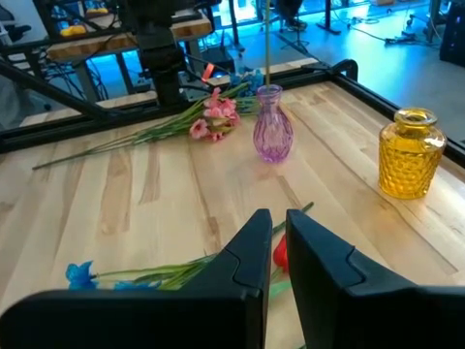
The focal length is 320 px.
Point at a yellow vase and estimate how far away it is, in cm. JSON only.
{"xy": [412, 146], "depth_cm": 34.9}
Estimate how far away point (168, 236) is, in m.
0.386
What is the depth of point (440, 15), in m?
3.449
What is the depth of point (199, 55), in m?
1.678
